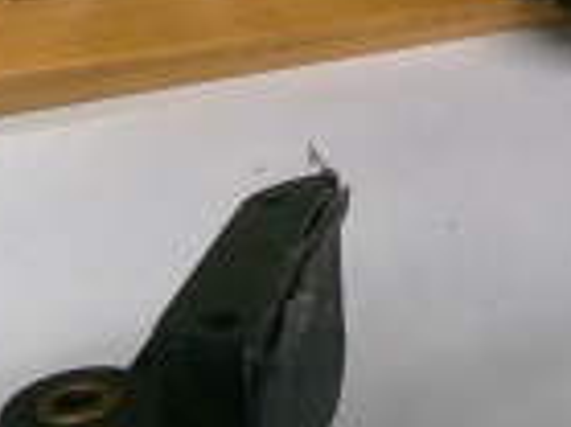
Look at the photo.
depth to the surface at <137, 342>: 15cm
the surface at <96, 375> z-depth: 8cm
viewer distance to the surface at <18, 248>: 16cm
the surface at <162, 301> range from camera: 15cm
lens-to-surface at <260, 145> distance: 18cm
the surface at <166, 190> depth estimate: 17cm
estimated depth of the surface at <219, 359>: 7cm
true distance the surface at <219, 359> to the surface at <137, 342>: 8cm
